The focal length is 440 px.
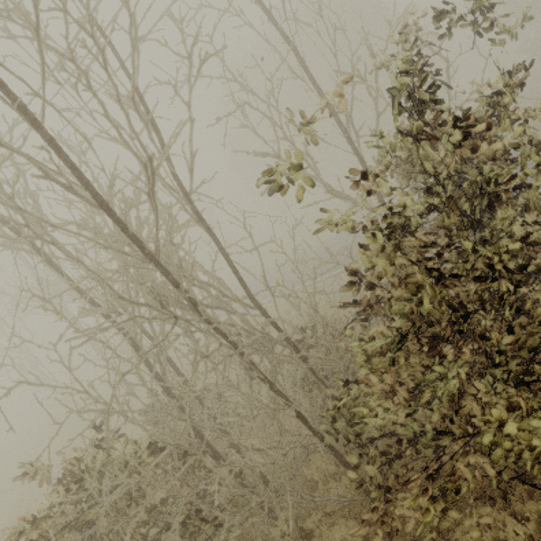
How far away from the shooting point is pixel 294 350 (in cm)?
698

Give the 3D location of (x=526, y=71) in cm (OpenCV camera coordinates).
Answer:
(305, -236, 468)

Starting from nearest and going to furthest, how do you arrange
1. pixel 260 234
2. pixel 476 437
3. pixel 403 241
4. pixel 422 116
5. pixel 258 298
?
pixel 422 116
pixel 403 241
pixel 476 437
pixel 258 298
pixel 260 234

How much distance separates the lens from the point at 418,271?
2.85 meters

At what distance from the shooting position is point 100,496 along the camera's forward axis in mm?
7154

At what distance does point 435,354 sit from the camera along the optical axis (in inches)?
163

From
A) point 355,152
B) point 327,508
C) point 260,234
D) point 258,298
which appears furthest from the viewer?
point 260,234

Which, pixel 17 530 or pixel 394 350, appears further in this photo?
pixel 17 530

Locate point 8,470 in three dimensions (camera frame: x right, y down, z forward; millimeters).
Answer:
(-13442, 10403, 25832)

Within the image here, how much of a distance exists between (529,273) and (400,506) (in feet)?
9.97

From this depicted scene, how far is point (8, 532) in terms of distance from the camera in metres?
6.71

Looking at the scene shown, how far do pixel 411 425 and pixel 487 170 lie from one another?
9.49ft

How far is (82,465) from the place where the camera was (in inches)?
287

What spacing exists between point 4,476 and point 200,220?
85.1 feet

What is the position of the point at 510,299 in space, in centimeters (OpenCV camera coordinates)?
(181, 22, 307)

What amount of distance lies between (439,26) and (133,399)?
22.0 metres

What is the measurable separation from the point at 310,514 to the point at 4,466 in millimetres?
25417

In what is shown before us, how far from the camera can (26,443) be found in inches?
1142

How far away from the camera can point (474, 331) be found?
3.69 m

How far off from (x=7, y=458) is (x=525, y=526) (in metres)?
31.5

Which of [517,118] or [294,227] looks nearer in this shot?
[517,118]

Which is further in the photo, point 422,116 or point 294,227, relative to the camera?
point 294,227

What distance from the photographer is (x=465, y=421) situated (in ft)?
15.6
